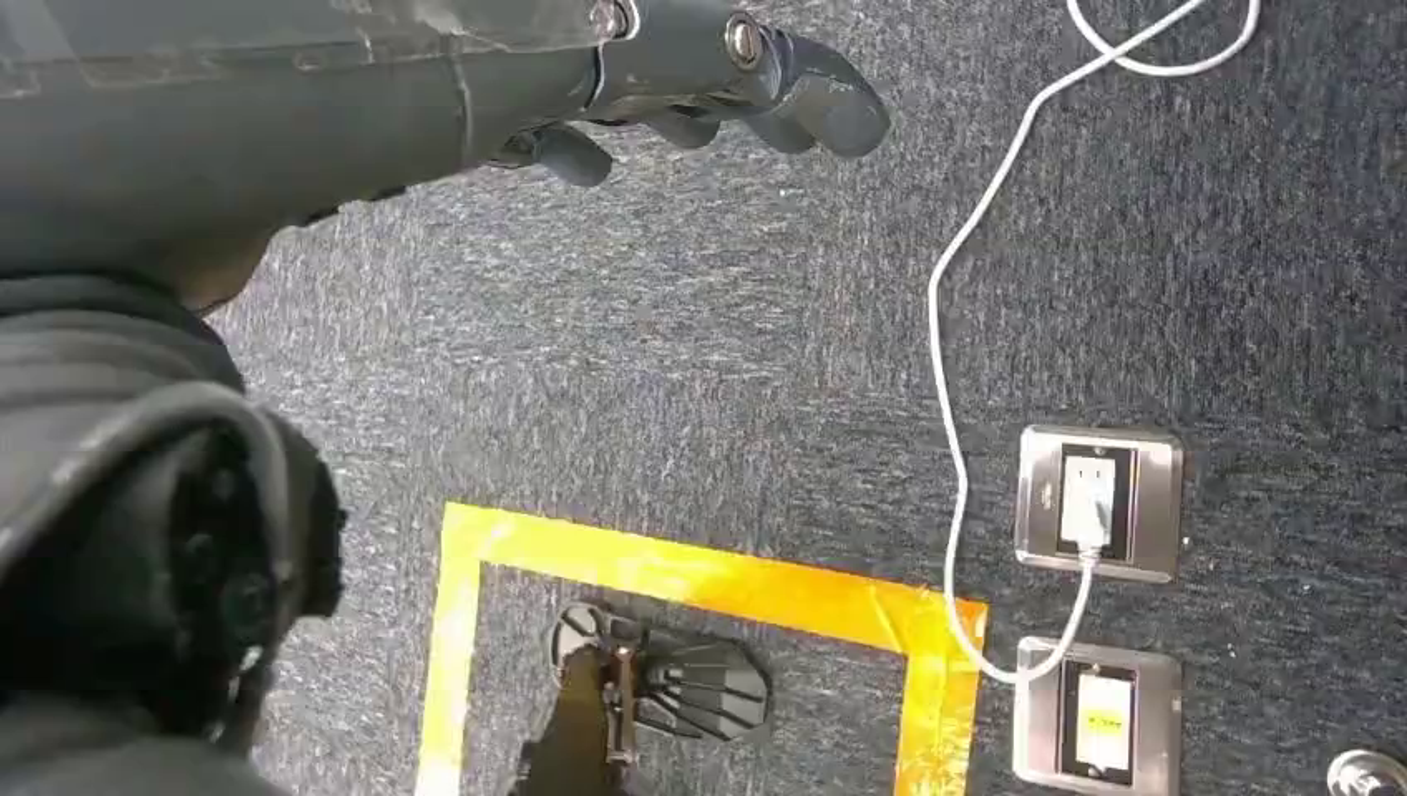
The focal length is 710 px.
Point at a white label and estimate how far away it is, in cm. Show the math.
Pixel: (1105, 695)
Edges: (1078, 720), (1130, 723)
Span in the image = √((1130 - 1078)² + (723 - 720)²) = 52 px
Physical span ≈ 3.8 cm
Distance = focal length · physical span / span in the image = 710 · 3.8 / 52 = 51.9 cm
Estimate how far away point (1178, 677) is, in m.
0.53
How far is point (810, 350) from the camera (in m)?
0.66
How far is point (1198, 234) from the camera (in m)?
0.55
